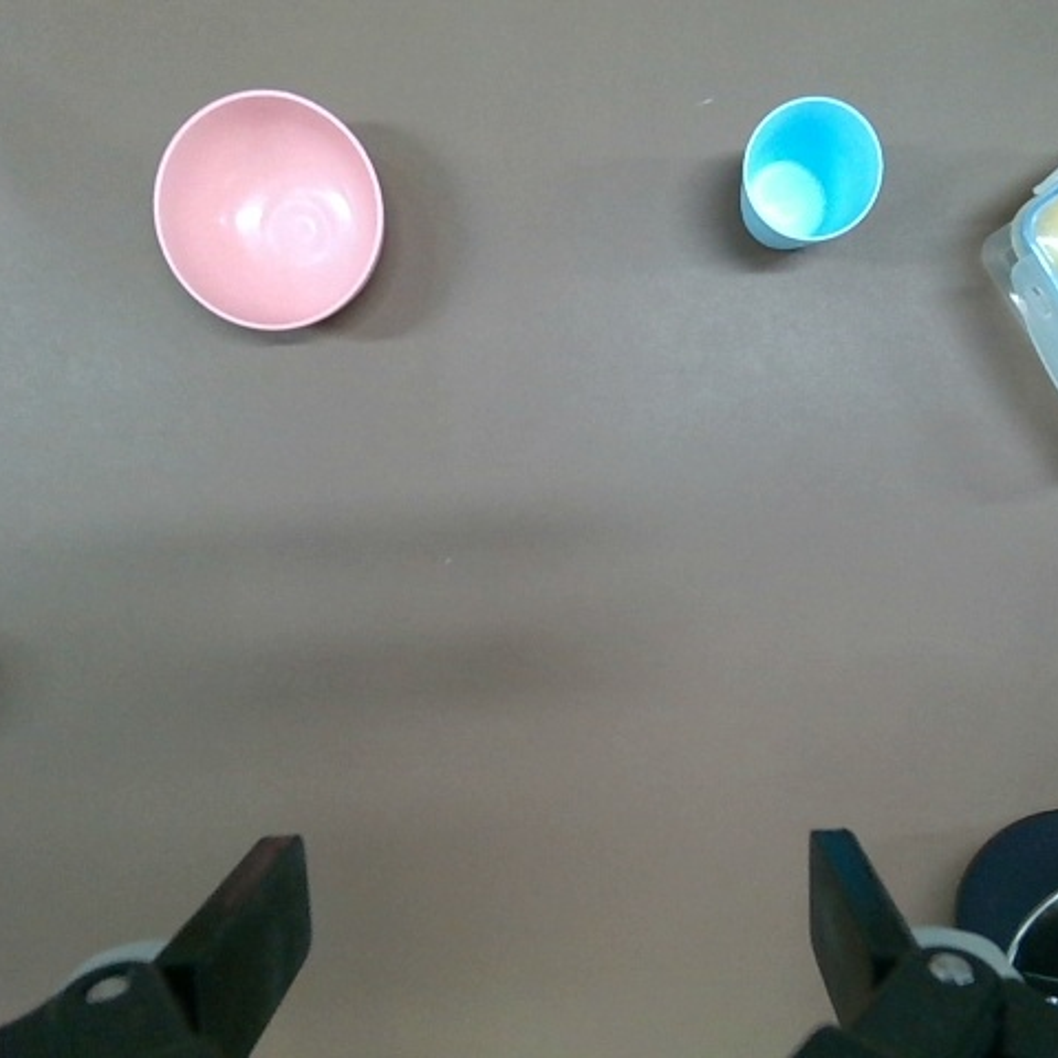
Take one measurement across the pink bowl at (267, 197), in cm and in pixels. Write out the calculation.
True size ≈ 13.6 cm
Opposite edges: (268, 91), (268, 329)
Size in pixels = 329 - 91 = 238 px
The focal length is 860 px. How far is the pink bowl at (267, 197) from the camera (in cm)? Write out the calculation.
Depth = focal length × true size / size in pixels = 860 × 13.6 / 238 = 49.1 cm
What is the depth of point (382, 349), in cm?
55.7
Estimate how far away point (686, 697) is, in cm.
58.9
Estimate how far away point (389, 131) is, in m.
0.539
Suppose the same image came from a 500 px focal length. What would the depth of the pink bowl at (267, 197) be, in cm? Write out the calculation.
Depth = focal length × true size / size in pixels = 500 × 13.6 / 238 = 28.6 cm
